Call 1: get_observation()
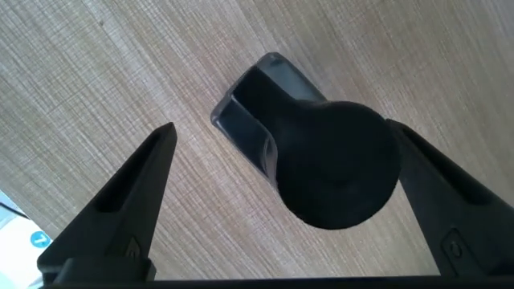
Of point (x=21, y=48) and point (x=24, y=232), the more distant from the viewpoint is point (x=24, y=232).
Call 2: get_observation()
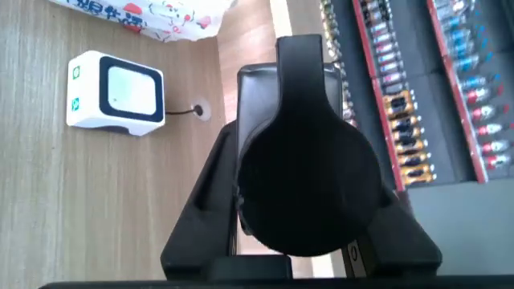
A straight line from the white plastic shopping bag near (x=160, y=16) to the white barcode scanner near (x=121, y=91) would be 15 cm long.
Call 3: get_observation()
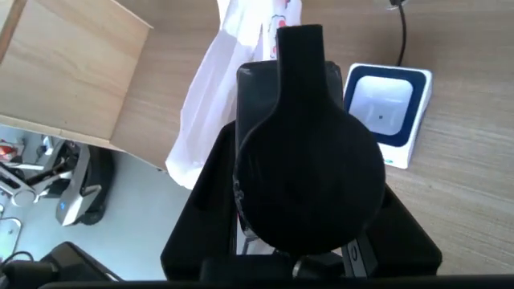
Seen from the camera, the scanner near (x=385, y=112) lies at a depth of 31 cm.
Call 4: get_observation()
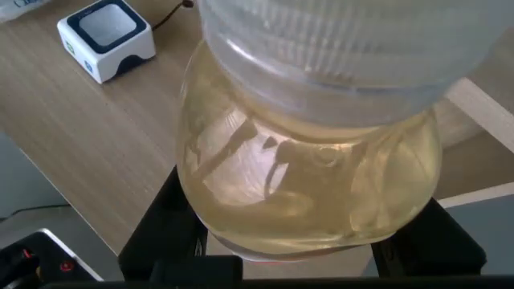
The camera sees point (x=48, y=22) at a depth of 45 cm.
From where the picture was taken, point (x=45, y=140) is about 37 cm away.
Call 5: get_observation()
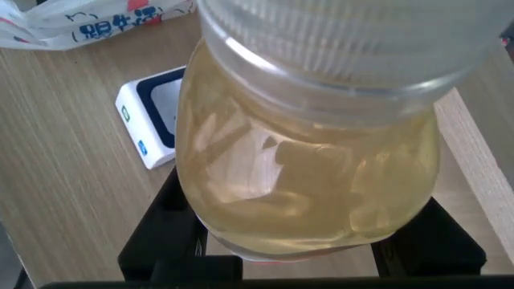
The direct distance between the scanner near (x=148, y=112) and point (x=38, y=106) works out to 12 cm.
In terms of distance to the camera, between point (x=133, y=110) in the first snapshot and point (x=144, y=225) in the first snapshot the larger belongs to point (x=133, y=110) in the first snapshot.
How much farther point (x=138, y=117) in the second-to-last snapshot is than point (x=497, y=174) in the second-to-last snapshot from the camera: 10 cm.
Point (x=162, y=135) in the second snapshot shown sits 47 cm from the camera.
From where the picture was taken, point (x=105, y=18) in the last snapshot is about 29 cm away.
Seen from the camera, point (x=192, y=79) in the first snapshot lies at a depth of 18 cm.
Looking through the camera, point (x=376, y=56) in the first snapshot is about 19 cm away.
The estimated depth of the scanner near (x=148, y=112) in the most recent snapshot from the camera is 29 cm.
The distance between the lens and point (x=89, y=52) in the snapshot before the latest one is 38 cm.
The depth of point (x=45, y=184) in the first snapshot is 18 cm.
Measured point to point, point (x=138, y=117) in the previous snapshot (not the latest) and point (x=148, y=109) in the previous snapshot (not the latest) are 2 cm apart.
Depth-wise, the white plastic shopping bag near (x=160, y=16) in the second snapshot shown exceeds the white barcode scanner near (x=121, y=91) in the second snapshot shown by 6 cm.
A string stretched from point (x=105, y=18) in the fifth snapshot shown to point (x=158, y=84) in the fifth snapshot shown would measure 9 cm.
